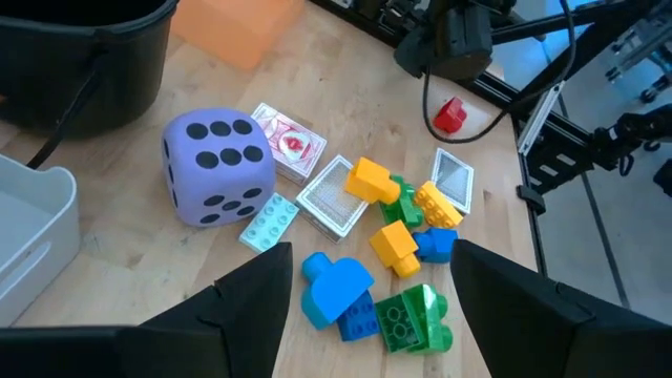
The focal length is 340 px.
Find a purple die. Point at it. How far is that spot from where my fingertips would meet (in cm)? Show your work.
Where the fingertips would meet: pixel (370, 252), depth ~ 11.0 cm
Purple die: pixel (217, 169), depth ~ 26.4 cm
Ahead = object depth - fingertip depth = 26.4 - 11.0 = 15.4 cm
Right of the fingertips ~ -10.4 cm
Down from the fingertips ~ -3.7 cm
Total distance = sqrt(ahead**2 + right**2 + down**2) = sqrt(15.4**2 + (-10.4)**2 + (-3.7)**2) = 18.9 cm
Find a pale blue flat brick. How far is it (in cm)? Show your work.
Location: (269, 222)
Edge pixels: (256, 215), (282, 233)
Size in the image = sqrt((282 - 256)**2 + (233 - 215)**2) = 32 px
True size ~ 3.1 cm
Distance from the camera = focal length * true size / size in the image = 340 * 3.1 / 32 = 32.9 cm
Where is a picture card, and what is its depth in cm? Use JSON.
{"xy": [291, 144], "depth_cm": 38.8}
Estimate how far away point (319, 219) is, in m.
0.354
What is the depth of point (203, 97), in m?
0.395
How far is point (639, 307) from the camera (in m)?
2.063
